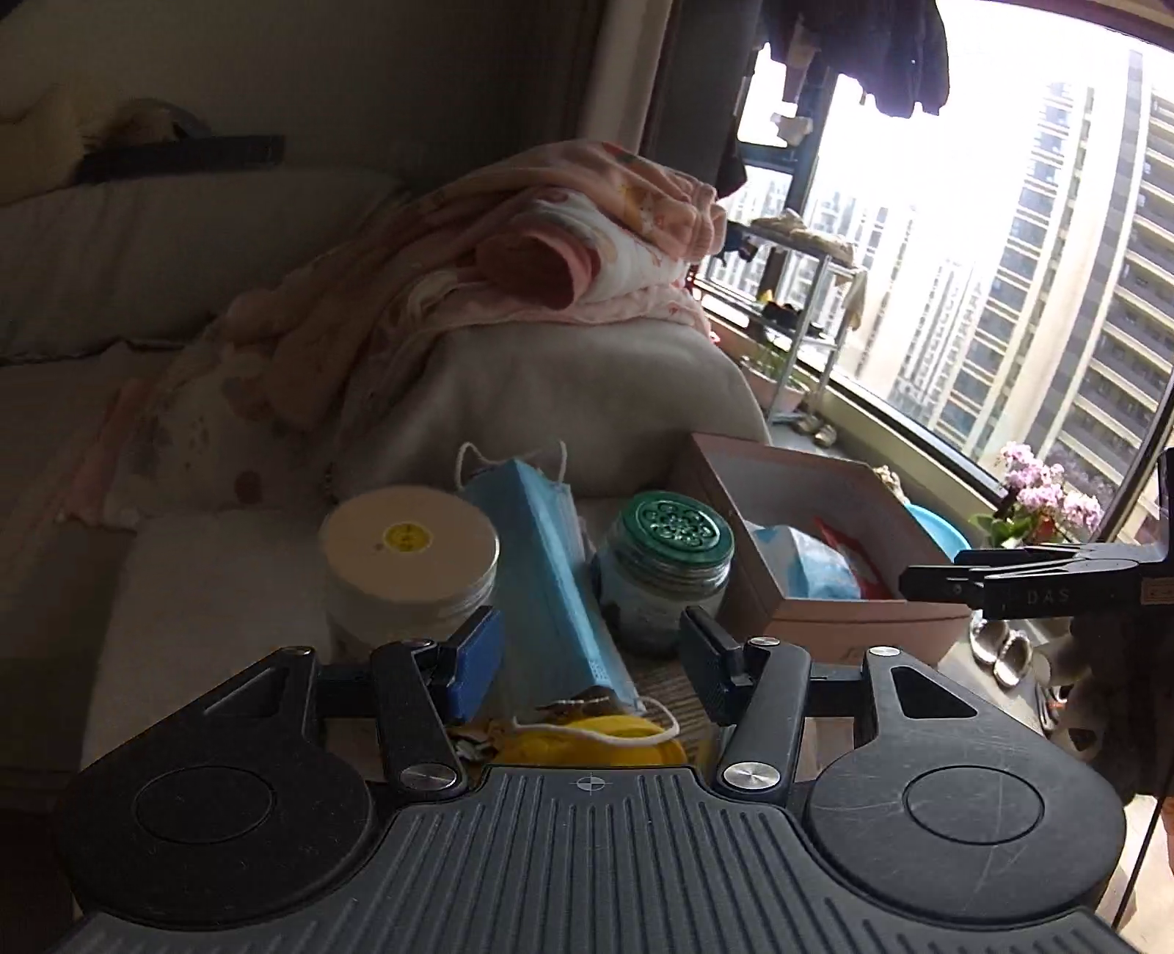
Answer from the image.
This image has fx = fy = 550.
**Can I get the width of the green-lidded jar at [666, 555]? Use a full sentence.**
The real width of the green-lidded jar at [666, 555] is roughly 68 millimeters.

